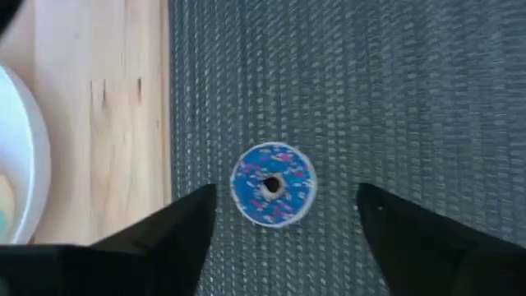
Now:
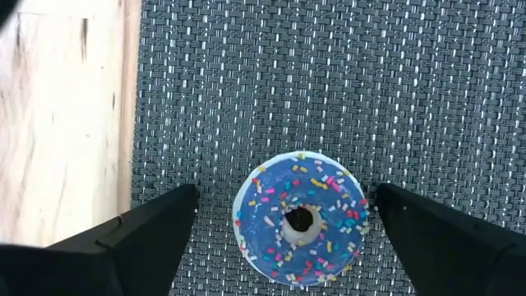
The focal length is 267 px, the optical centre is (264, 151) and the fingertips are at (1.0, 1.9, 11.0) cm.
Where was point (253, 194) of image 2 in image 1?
[240, 168]
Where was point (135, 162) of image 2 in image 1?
[172, 161]
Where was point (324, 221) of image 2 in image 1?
[285, 182]
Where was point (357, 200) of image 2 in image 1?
[302, 166]
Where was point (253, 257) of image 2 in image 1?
[243, 207]
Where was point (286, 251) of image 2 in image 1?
[263, 202]
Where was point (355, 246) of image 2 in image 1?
[305, 194]
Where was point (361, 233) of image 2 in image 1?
[306, 186]
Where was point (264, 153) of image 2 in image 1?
[248, 147]
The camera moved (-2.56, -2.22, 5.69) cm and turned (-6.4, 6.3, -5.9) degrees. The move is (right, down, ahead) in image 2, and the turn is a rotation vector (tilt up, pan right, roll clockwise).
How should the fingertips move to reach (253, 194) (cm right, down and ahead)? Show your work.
Match in image 1: (240, 168)
Lens distortion: small
Without the rotation = (240, 168) rotated by (6.4, -6.3, 5.9) degrees = (210, 134)
Disparity in y = 134 - 194 = -60 px
Pixels from centre = 134 - 151 = -17 px
Depth = (focal length * move down - pixels from centre * move ahead) / disparity = (267 * (-2.22) - (-17) * 5.69) / (-60) = (-592.74 - (-96.73)) / (-60) = -496.01 / (-60) = 8.3 cm
Right of the camera = (x - centre x) * depth / focal length = (253 - 264) * 8.3 / 267 = -0.3 cm
Down from the camera = (y - centre y) * depth / focal length = (194 - 151) * 8.3 / 267 = 1.3 cm
From the fingertips = (right, down, depth) - fingertips = (-0.3, 1.3, 8.3) - (1.0, 1.9, 11.0) = (-1.3, -0.6, -2.7) cm
If I closed now, would that point be between the fingertips? maybe
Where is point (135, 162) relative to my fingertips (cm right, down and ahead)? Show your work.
Match in image 1: (172, 161)
Lens distortion: small
Without the rotation = (172, 161) rotated by (6.4, -6.3, 5.9) degrees = (138, 119)
Disparity in y = 119 - 162 = -43 px
Pixels from centre = 119 - 151 = -32 px
Depth = (focal length * move down - pixels from centre * move ahead) / disparity = (267 * (-2.22) - (-32) * 5.69) / (-43) = (-592.74 - (-182.08)) / (-43) = -410.66 / (-43) = 9.6 cm
Right of the camera = (x - centre x) * depth / focal length = (135 - 264) * 9.6 / 267 = -4.6 cm
Down from the camera = (y - centre y) * depth / focal length = (162 - 151) * 9.6 / 267 = 0.4 cm
From the fingertips = (right, down, depth) - fingertips = (-4.6, 0.4, 9.6) - (1.0, 1.9, 11.0) = (-5.6, -1.5, -1.4) cm
If I closed now, would that point be between the fingertips? no
